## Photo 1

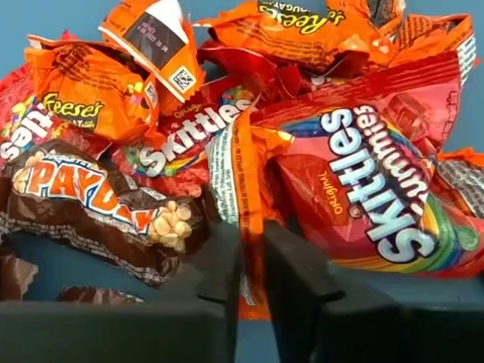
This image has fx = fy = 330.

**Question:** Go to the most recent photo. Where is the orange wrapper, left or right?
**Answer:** left

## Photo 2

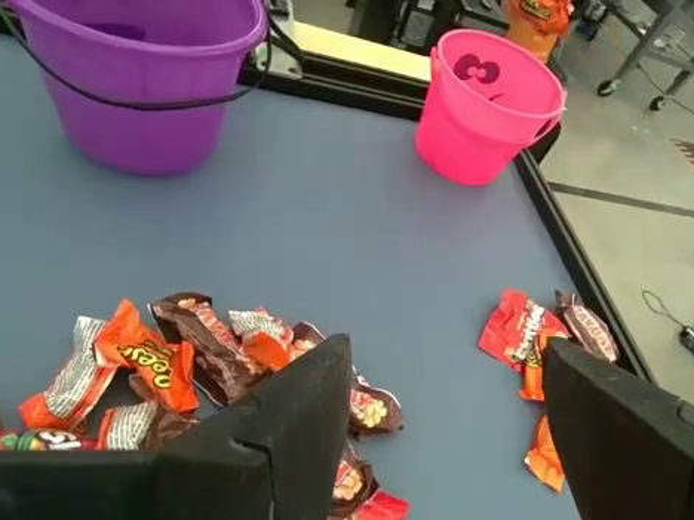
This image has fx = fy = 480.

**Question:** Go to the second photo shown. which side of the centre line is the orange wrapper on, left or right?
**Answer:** left

